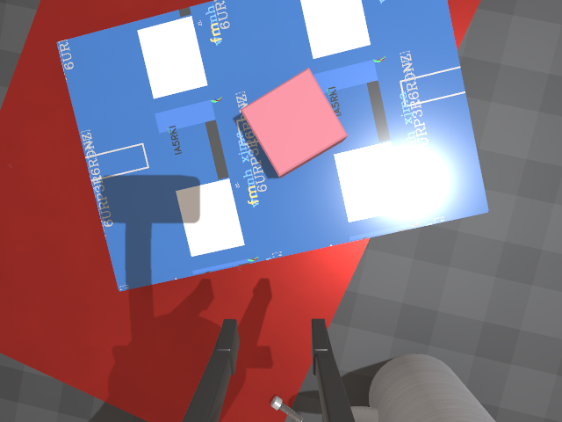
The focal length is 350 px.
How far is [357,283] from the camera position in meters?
0.246

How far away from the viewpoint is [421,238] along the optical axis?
242 mm

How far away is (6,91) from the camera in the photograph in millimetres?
251

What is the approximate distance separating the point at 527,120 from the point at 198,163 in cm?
22.1

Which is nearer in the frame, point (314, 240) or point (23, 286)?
point (314, 240)

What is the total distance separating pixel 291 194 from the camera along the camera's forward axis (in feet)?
0.741

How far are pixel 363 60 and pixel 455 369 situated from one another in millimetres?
220

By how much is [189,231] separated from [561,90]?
264 millimetres

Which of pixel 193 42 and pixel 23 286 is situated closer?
pixel 193 42

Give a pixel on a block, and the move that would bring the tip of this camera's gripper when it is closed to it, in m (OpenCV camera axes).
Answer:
(294, 123), offset (0.011, -0.104, 0.040)

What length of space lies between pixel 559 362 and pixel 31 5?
446 millimetres

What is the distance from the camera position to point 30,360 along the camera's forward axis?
0.856 ft

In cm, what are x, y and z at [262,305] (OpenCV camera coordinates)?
(-1.3, 6.7, 24.9)

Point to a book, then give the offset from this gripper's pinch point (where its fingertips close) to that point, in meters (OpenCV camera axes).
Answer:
(212, 167), offset (-0.041, -0.083, 0.069)

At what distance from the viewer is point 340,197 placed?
8.83 inches

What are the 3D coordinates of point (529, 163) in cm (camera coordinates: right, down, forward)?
(16.8, -3.2, 23.5)

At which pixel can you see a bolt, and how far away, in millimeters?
[285,409], 247 millimeters

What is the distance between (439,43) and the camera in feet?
0.707

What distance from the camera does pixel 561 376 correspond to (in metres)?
0.242
